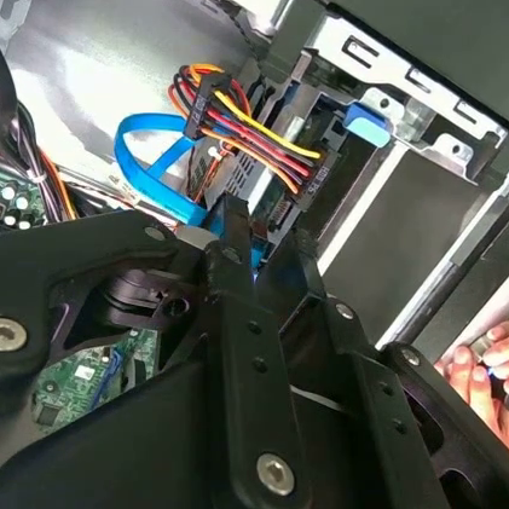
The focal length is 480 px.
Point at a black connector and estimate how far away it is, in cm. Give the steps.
Pixel: (214, 80)
Edge pixels: (196, 138), (219, 72)
Size in the image = √((219 − 196)² + (138 − 72)²) = 70 px
Physical size ≈ 2.4 cm
Distance from the camera = focal length × physical size / size in the image = 480 × 2.4 / 70 = 16.5 cm
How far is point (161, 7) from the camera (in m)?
0.285
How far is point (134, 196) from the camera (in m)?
0.274
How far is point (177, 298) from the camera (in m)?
0.117
